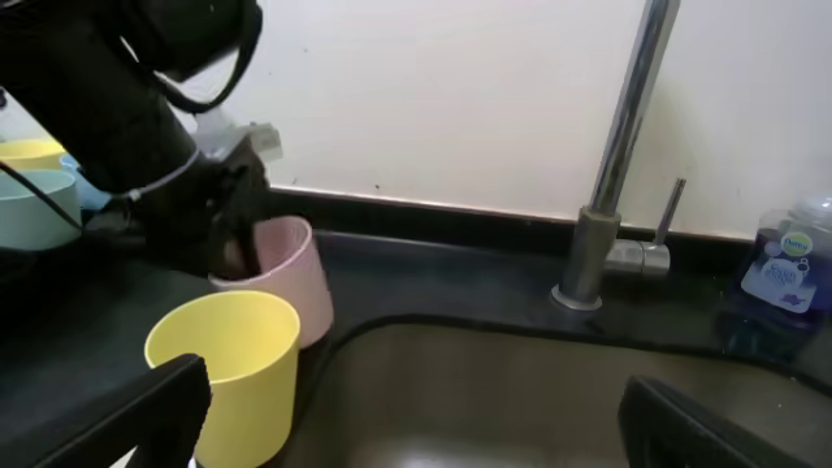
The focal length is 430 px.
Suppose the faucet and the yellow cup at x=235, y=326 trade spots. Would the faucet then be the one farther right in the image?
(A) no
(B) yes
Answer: (A) no
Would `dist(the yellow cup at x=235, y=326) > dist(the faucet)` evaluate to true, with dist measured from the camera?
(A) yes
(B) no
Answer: (B) no
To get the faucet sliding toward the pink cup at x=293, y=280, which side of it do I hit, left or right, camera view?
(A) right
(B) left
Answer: (A) right
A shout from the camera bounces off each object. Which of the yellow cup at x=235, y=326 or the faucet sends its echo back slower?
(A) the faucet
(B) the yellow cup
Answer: (A) the faucet
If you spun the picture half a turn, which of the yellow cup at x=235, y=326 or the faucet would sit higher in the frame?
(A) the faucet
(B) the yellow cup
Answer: (B) the yellow cup
